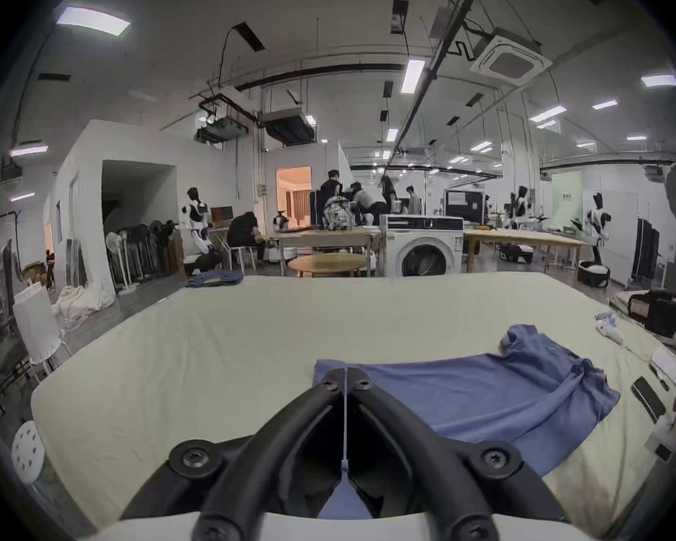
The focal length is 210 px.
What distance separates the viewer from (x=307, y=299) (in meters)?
0.77

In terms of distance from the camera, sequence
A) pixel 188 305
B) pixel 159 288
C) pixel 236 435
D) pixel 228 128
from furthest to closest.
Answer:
pixel 228 128, pixel 159 288, pixel 188 305, pixel 236 435

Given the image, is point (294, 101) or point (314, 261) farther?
point (294, 101)

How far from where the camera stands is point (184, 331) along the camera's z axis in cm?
51.6

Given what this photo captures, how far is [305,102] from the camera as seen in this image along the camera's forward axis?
20.049ft

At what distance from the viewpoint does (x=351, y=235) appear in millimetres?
1601

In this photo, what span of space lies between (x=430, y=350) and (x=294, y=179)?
697.0 centimetres

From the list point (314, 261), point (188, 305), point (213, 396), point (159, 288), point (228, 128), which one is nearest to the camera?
point (213, 396)

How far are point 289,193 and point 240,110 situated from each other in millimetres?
3171

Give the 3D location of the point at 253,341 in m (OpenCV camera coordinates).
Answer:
(-0.214, 0.178, 0.501)

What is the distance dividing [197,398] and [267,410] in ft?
0.47

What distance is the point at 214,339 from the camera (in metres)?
0.49

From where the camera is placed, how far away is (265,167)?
5990 mm

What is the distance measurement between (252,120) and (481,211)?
226.01 inches

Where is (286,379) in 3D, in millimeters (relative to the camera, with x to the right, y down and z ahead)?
(-102, 214, 380)

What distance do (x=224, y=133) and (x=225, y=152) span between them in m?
0.76

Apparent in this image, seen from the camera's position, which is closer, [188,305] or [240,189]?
[188,305]

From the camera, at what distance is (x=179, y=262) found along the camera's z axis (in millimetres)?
3816

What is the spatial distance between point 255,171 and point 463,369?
6585 millimetres

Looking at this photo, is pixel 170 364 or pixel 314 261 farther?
pixel 314 261

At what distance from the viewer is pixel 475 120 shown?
521.1cm

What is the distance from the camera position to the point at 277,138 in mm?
5075

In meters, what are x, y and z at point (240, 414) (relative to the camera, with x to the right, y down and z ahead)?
(-0.165, 0.241, 0.285)
